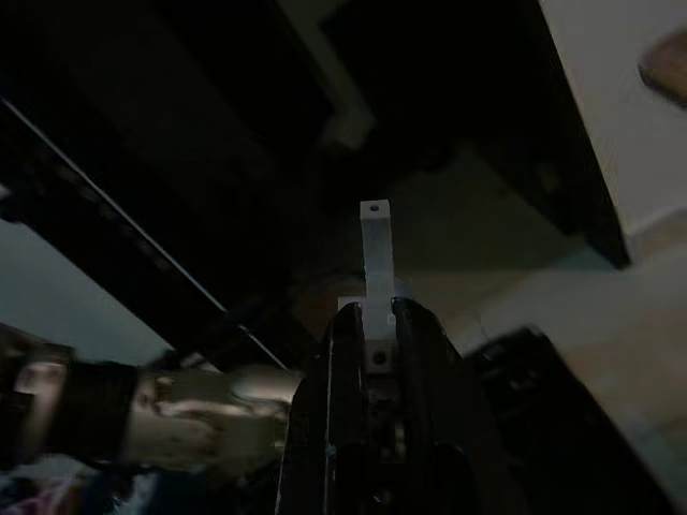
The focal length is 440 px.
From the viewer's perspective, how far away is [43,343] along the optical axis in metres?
0.24

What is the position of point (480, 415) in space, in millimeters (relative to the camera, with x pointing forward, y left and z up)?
(71, -22, -27)

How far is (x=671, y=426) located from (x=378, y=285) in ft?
3.28

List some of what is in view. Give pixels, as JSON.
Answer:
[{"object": "strip", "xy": [375, 259]}]

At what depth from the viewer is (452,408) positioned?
70 millimetres

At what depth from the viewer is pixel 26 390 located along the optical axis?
0.22 m

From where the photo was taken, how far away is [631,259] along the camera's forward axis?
92.0cm

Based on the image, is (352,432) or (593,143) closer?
(352,432)

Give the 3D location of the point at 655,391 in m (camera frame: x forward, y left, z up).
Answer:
(0.858, -0.620, -0.276)

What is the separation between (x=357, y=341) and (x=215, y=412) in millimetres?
185

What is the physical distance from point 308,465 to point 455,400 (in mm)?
26

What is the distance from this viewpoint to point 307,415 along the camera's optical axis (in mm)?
72

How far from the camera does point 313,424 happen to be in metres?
0.07

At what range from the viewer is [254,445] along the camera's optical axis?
0.24 metres

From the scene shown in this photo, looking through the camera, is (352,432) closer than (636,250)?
Yes

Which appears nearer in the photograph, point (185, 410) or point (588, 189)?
point (185, 410)

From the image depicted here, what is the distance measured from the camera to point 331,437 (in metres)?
0.07
